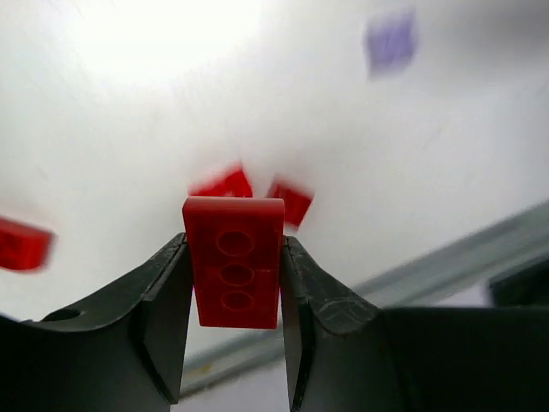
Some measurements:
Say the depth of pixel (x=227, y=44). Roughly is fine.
30 centimetres.
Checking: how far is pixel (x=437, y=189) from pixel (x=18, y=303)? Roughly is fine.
Roughly 38 centimetres.
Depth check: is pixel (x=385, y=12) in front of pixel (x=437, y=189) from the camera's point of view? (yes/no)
Yes.
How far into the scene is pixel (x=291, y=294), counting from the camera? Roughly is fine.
That's 10 centimetres.
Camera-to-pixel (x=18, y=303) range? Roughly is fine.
Looks like 32 centimetres.
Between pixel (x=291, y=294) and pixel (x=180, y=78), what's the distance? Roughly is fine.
approx 24 centimetres
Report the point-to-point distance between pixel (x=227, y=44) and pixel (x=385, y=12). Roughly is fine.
13 centimetres
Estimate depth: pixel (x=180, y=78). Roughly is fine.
Close to 30 centimetres.
